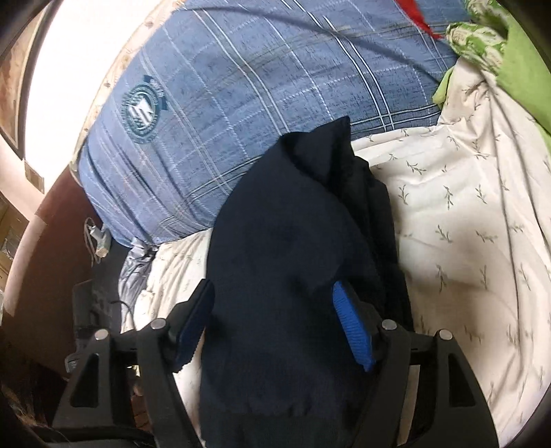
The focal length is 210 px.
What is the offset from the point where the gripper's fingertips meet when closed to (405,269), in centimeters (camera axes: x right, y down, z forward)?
(13.1, 0.6, 4.7)

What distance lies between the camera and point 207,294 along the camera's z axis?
9.9 cm

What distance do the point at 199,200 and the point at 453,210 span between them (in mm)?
453

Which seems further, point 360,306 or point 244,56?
point 244,56

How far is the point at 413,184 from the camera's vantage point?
0.207 meters

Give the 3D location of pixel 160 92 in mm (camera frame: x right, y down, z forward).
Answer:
(-224, -269, 314)

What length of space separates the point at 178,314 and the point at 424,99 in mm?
386

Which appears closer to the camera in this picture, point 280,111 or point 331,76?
point 331,76

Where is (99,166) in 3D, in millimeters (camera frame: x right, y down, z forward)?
(-534, -184, 464)

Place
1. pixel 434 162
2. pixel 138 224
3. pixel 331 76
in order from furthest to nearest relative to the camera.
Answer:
pixel 138 224, pixel 331 76, pixel 434 162

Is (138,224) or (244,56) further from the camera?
(138,224)

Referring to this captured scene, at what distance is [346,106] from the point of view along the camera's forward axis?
0.865ft

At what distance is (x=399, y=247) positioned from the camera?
19.2 cm

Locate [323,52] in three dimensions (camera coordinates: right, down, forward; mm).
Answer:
(75, -256, 225)

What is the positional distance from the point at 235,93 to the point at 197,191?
0.219m

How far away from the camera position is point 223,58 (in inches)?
10.26

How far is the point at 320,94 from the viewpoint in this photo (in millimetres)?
266

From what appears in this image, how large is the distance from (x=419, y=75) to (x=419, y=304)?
1.039 feet

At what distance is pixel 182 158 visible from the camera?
0.390 m

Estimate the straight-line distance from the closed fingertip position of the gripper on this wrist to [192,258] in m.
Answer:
0.367

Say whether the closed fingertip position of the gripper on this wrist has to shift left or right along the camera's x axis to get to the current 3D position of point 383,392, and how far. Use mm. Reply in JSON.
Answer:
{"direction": "right", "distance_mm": 31}

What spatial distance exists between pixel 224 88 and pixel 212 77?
0.032 m

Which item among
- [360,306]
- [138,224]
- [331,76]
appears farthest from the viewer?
[138,224]

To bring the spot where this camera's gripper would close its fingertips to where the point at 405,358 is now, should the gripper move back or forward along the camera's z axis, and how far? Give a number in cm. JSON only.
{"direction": "back", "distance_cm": 7.8}

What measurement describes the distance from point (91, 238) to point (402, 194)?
0.961 metres

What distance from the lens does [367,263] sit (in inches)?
5.22

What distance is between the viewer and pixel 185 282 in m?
0.407
